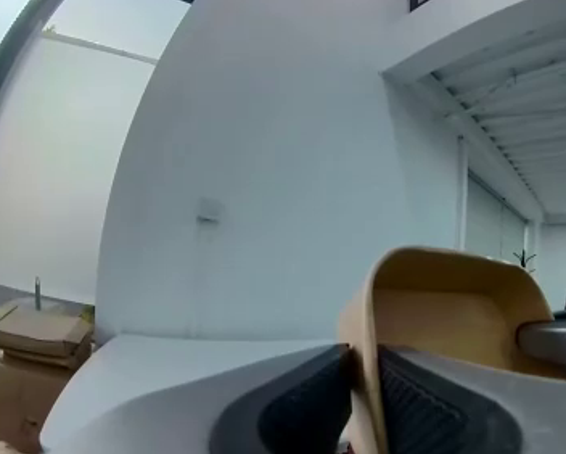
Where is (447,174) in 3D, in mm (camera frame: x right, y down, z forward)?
(1328, -446, 1653)

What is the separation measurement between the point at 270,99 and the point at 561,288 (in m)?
5.786

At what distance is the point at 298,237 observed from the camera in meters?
1.107

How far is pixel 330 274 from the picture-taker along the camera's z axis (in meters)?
1.170

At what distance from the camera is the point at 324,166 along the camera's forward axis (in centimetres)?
116.7

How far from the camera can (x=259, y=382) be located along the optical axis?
0.245 ft

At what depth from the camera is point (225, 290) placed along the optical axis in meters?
0.979

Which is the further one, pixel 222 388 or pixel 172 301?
pixel 172 301

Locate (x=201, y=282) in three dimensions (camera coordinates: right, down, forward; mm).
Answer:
(-315, 209, 944)

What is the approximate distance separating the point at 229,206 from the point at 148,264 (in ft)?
1.198

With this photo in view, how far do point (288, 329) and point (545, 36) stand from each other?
2.250 metres

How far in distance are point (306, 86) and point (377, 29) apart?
0.877 m

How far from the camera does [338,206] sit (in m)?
1.197

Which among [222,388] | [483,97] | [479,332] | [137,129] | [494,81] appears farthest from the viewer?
[483,97]

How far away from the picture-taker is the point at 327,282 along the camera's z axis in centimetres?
116.2

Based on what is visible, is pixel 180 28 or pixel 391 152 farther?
pixel 391 152

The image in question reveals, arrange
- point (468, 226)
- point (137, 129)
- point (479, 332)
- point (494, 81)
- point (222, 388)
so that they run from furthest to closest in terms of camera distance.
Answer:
point (468, 226) > point (494, 81) > point (137, 129) > point (479, 332) > point (222, 388)

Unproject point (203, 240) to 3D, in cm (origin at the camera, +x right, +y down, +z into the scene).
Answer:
(-30.5, 5.2, 95.4)

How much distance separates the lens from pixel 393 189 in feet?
4.474

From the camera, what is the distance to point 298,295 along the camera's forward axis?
1.099 meters

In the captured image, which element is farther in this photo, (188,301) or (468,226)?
(468,226)

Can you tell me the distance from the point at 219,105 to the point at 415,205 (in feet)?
4.272

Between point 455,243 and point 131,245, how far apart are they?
2143 mm
